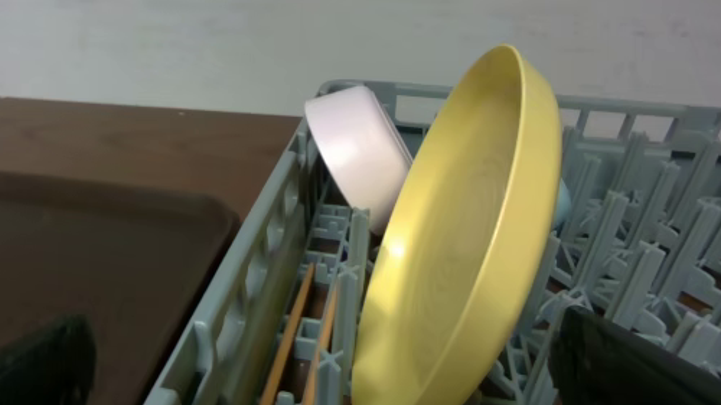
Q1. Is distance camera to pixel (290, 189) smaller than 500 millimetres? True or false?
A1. True.

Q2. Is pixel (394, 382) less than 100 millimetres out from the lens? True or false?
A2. False.

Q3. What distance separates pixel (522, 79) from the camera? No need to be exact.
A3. Maybe 170 millimetres.

